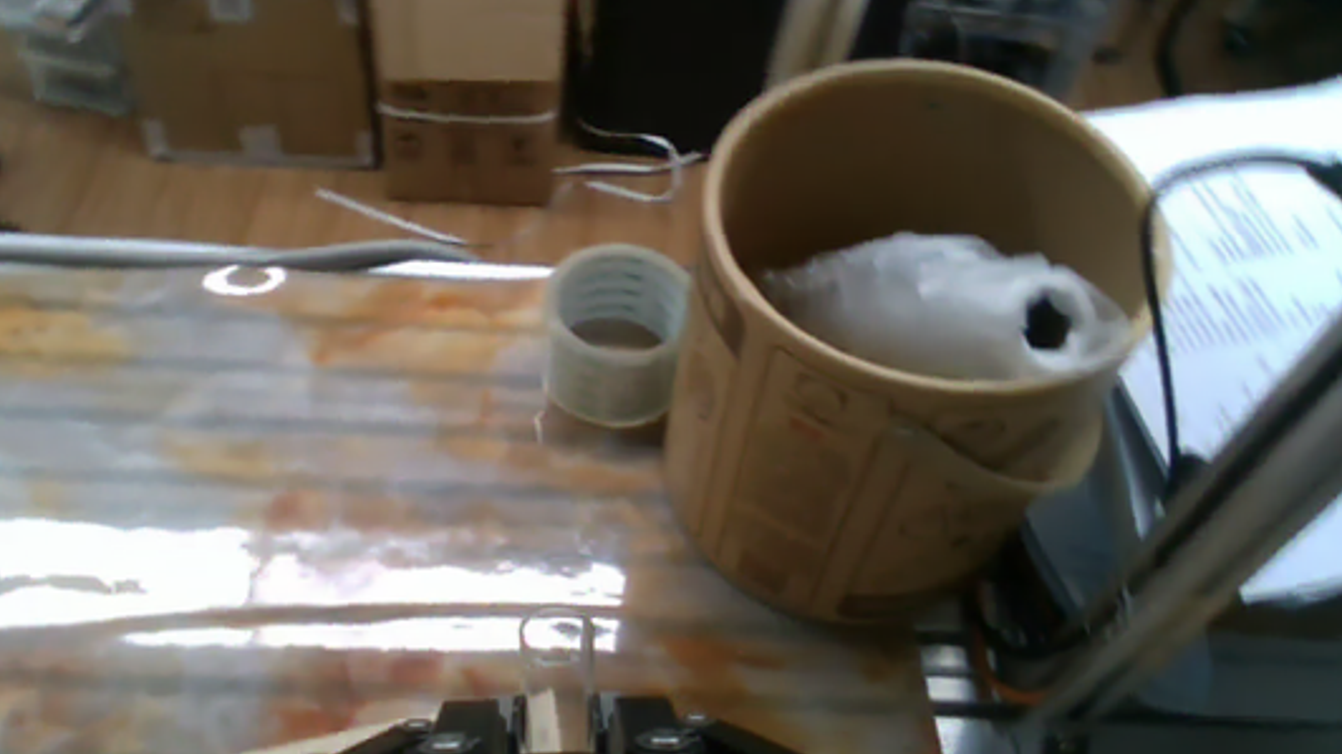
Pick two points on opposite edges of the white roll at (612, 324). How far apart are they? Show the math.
Actual size ≈ 10.9 cm
Edges: (595, 422), (626, 246)
Size in pixels = sqrt((626 - 595)^2 + (422 - 246)^2) = 179 px
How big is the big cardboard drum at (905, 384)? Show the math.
Actual size ≈ 28.1 cm
Edges: (869, 619), (956, 66)
Size in pixels = sqrt((956 - 869)^2 + (619 - 66)^2) = 560 px
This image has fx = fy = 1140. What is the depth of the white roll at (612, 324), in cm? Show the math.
Depth = focal length * actual size / size in pixels = 1140 * 10.9 / 179 = 69.4 cm
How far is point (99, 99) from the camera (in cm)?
204.2
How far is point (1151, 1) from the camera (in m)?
2.482
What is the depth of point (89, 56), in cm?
195.9
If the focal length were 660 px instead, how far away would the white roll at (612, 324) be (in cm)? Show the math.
Depth = focal length * actual size / size in pixels = 660 * 10.9 / 179 = 40.2 cm
